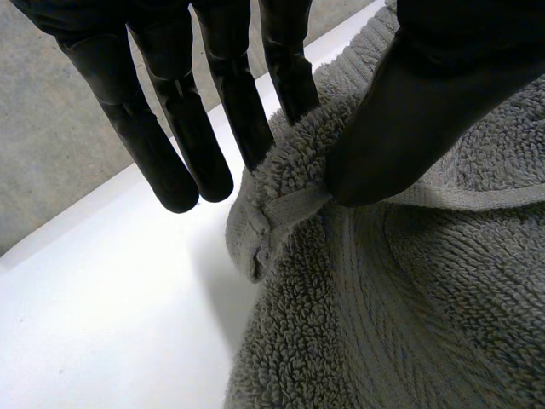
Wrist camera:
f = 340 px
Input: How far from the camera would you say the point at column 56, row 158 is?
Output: 21.9 in
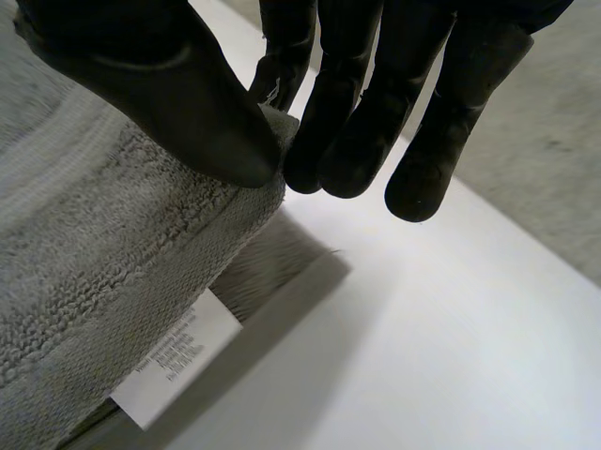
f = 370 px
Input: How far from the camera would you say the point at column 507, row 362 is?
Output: 13.4 in
